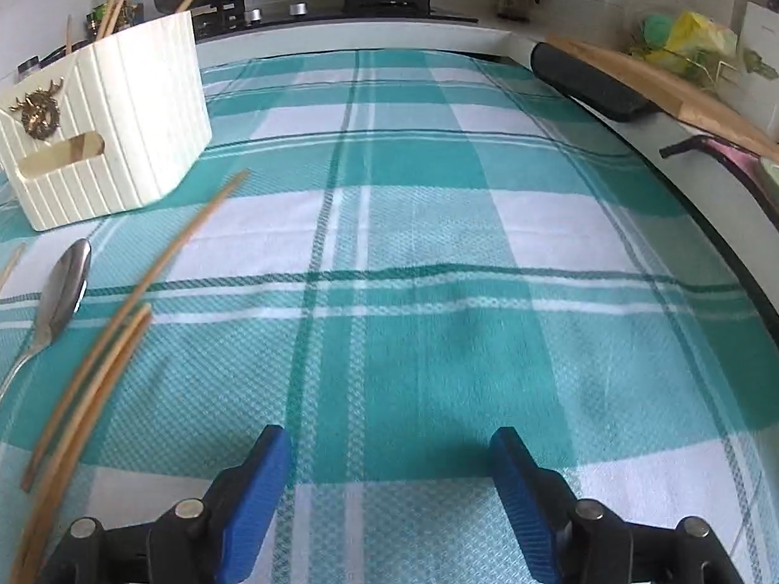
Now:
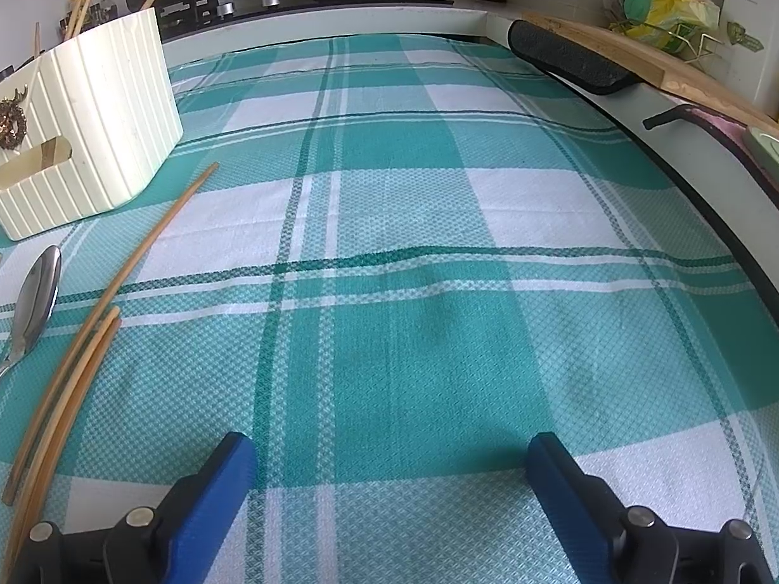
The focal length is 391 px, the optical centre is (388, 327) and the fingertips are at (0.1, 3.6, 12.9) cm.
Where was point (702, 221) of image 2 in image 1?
[712, 249]
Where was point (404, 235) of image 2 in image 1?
[431, 252]
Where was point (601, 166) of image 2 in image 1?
[618, 192]
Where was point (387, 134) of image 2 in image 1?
[415, 152]
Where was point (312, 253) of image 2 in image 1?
[343, 263]
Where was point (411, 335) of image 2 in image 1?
[438, 346]
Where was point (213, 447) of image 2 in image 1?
[248, 442]
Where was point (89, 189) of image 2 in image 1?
[119, 185]
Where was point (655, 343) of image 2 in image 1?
[663, 364]
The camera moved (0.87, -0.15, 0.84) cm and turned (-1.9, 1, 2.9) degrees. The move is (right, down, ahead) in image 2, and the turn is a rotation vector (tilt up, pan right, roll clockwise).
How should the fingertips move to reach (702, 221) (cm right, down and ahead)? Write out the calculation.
In image 1: (712, 249)
Lens distortion: too large to triangulate
Depth by eye ≈ 19.9 cm
Right of the camera ≈ 21.9 cm
Down from the camera ≈ -7.4 cm
From the fingertips = (right, down, depth) − fingertips = (21.9, -7.4, 19.9) − (0.1, 3.6, 12.9) = (21.8, -11.0, 7.0) cm
Is that point where the fingertips would close? no
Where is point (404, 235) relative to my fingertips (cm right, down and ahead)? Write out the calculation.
In image 1: (431, 252)
Lens distortion: too large to triangulate
Depth by eye ≈ 18.0 cm
Right of the camera = (x − centre x) × depth / focal length = (404 − 388) × 18.0 / 391 = 0.7 cm
Down from the camera = (y − centre y) × depth / focal length = (235 − 327) × 18.0 / 391 = -4.2 cm
From the fingertips = (right, down, depth) − fingertips = (0.7, -4.2, 18.0) − (0.1, 3.6, 12.9) = (0.6, -7.8, 5.1) cm
Is that point where the fingertips would close? no
